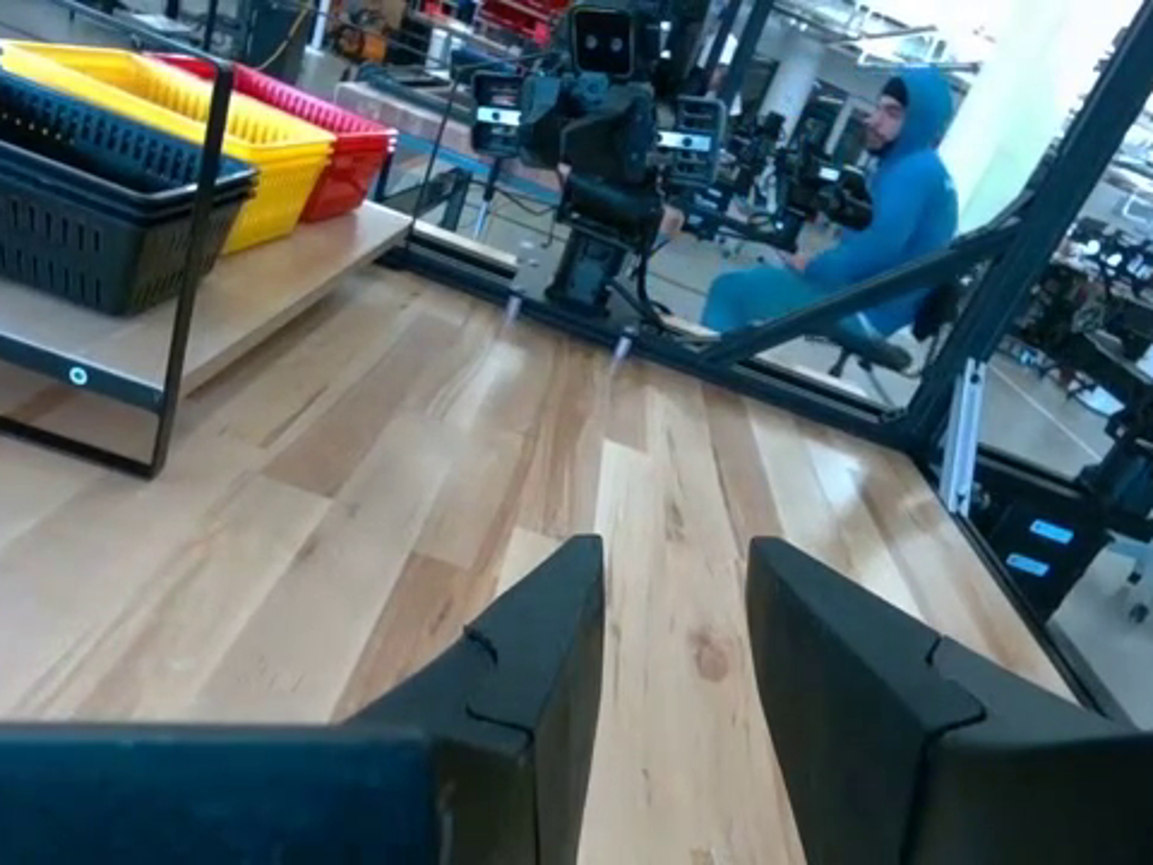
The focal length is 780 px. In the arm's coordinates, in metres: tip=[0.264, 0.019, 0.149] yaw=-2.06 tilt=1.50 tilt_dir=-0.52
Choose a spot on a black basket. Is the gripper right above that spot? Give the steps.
Black basket: at (27, 183)
Where the gripper would land: below the picture
Offset right in the picture ~ -0.251 m
Offset up in the picture ~ 0.246 m
Picture right, in the arm's axes = (cos(yaw), sin(yaw)) = (cos(-2.06), sin(-2.06)) = (-0.470, -0.883)
Picture up, in the arm's axes = (-sin(yaw), cos(yaw)) = (0.883, -0.470)
Move = offset right * picture right + offset up * picture up = -0.251 * (-0.470, -0.883) + 0.246 * (0.883, -0.470) = (0.335, 0.106) m
Goal = tip + move = (0.264, 0.019) + (0.335, 0.106) = (0.599, 0.125) m
Length of the move = sqrt(0.335**2 + 0.106**2) = 0.351 m
Lined up (within 0.02 m)? 0.351 >= 0.02, so no
